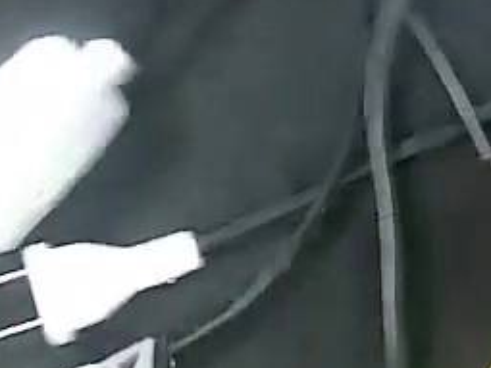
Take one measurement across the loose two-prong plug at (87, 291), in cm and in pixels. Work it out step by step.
Actual span ~ 1.9 cm
Edges: (84, 243), (90, 324)
Span in pixels = sqrt((90 - 84)**2 + (324 - 243)**2) = 81 px
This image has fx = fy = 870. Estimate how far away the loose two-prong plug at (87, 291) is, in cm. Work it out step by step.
Distance = focal length * actual span / span in pixels = 870 * 1.9 / 81 = 20.4 cm
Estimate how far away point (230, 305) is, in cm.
20.8
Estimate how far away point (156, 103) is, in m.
0.22
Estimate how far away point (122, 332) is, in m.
0.21
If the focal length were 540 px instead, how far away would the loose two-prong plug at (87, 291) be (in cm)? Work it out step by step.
Distance = focal length * actual span / span in pixels = 540 * 1.9 / 81 = 12.7 cm
